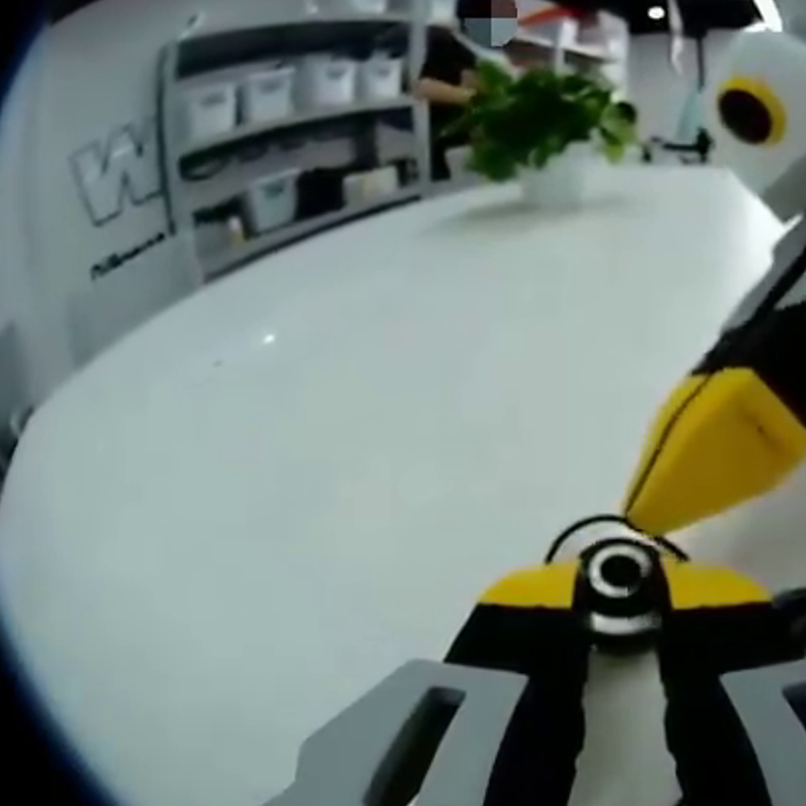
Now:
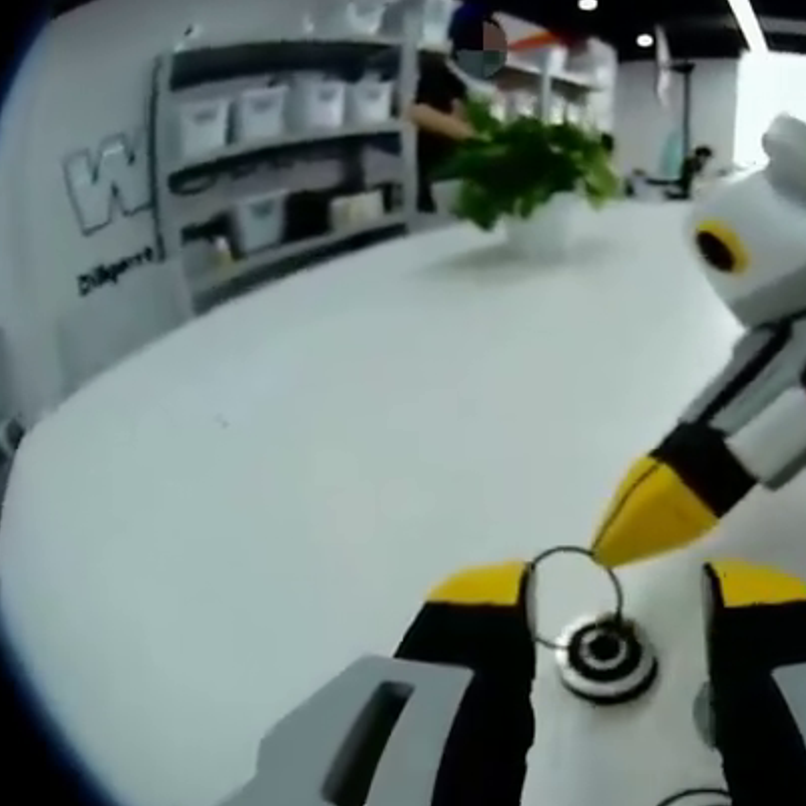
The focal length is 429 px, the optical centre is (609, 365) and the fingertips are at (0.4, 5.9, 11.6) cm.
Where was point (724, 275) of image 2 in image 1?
[758, 150]
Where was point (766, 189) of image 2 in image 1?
[799, 41]
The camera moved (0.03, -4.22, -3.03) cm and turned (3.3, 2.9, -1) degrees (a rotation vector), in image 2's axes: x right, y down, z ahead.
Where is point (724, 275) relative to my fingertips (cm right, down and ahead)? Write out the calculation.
In image 1: (758, 150)
Lens distortion: too large to triangulate
Depth ~ 18.2 cm
Right of the camera ~ 5.1 cm
Down from the camera ~ -4.0 cm
From the fingertips = (right, down, depth) - fingertips = (5.1, -4.0, 18.2) - (0.4, 5.9, 11.6) = (4.7, -9.9, 6.6) cm
Would closing now pinch that exact spot? no
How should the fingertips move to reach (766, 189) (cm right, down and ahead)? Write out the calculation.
In image 1: (799, 41)
Lens distortion: too large to triangulate
Depth ~ 14.9 cm
Right of the camera ~ 6.1 cm
Down from the camera ~ -6.9 cm
From the fingertips = (right, down, depth) - fingertips = (6.1, -6.9, 14.9) - (0.4, 5.9, 11.6) = (5.7, -12.8, 3.3) cm
Would closing now pinch that exact spot? no
